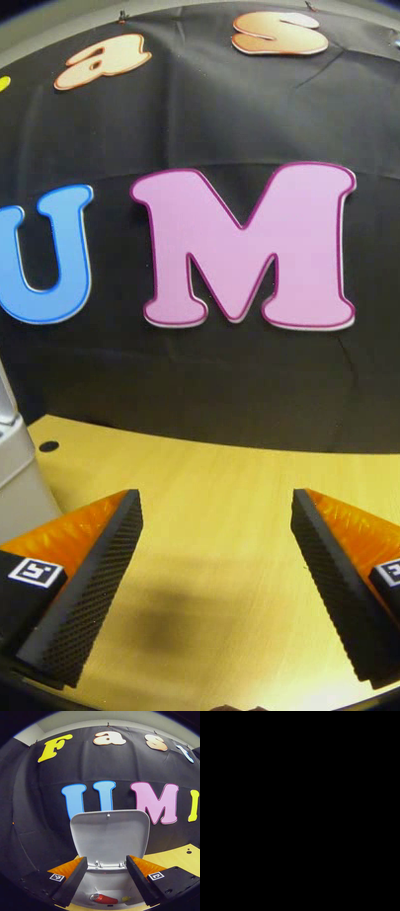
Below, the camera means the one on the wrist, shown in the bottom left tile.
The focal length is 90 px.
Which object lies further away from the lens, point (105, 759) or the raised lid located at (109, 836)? point (105, 759)
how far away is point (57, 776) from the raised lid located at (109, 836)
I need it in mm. 507
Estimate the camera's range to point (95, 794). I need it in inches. 19.0
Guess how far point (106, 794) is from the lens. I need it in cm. 47.4
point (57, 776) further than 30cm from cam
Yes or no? Yes.
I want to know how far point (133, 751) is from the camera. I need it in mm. 397
